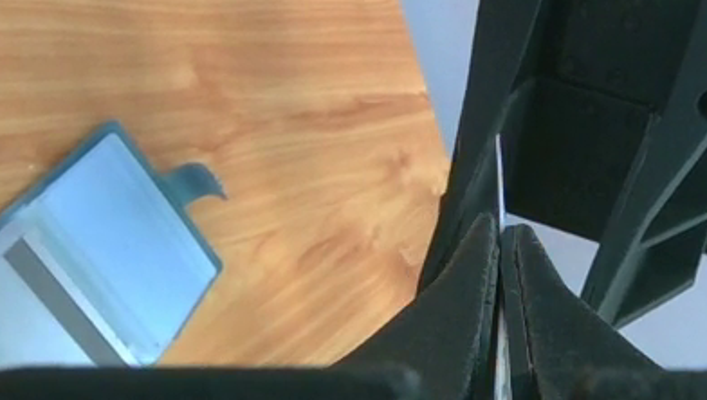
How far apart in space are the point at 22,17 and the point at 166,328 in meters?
0.17

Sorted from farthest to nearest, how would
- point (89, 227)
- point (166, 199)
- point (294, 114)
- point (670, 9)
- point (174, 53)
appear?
1. point (294, 114)
2. point (174, 53)
3. point (166, 199)
4. point (89, 227)
5. point (670, 9)

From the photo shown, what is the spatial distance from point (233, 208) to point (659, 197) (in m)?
0.34

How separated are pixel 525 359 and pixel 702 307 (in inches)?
30.98

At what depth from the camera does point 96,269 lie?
1.276 feet

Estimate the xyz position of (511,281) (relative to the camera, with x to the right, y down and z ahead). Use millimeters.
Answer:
(23, 12, 112)

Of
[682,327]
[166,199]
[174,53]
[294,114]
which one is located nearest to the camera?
[166,199]

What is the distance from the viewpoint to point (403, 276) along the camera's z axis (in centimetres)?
66.1

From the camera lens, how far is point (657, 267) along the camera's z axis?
22.3cm

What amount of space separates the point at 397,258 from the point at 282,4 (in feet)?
0.74

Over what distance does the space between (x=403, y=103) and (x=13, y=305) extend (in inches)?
17.90

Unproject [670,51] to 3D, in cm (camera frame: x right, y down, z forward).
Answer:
(9.3, -4.4, 21.5)

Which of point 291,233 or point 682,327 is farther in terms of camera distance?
point 682,327

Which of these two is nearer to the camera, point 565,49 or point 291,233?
point 565,49

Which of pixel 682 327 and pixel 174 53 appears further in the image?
pixel 682 327

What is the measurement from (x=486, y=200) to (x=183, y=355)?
27.5cm

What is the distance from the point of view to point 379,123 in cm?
68.9

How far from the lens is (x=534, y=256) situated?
0.401 feet

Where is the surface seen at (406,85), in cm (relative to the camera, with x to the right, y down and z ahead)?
(5.3, -11.1, 75.7)

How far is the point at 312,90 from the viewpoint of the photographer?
60.6 cm

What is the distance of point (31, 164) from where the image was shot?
1.271 feet

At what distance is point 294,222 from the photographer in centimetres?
54.9

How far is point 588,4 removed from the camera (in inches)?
8.78
